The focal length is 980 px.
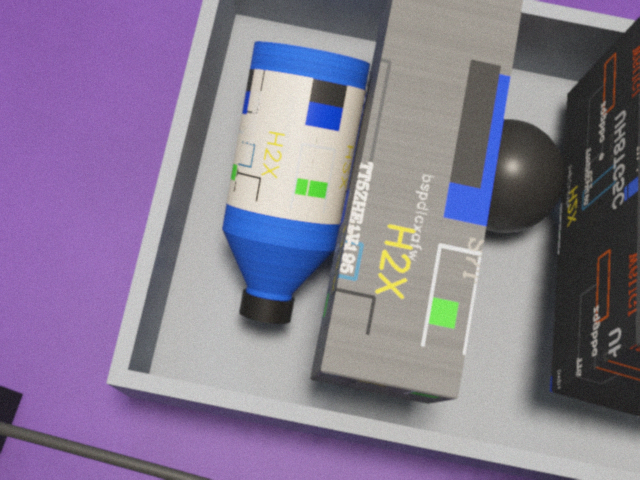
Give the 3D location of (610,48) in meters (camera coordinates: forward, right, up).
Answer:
(0.556, 0.166, 0.109)

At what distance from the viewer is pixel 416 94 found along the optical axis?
487mm

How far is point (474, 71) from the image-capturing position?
0.492 meters

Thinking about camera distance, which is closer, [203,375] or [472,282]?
[472,282]

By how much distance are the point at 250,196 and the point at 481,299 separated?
16.3 centimetres

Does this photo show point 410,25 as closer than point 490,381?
Yes

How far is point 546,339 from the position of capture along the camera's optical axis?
0.584m

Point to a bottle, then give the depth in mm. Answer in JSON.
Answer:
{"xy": [291, 170], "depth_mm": 511}

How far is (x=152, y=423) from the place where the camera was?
22.28 inches

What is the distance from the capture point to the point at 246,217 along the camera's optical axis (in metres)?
0.519

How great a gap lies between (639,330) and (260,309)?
201mm

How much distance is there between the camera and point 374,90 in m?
0.490

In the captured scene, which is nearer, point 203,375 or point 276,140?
point 276,140

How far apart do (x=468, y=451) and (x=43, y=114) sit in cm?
33.1

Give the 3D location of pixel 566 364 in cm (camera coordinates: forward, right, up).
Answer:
(49.7, 12.6, -6.3)

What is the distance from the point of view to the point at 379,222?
47.2cm

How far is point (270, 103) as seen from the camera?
511 mm

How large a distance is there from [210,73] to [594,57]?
23.2 centimetres
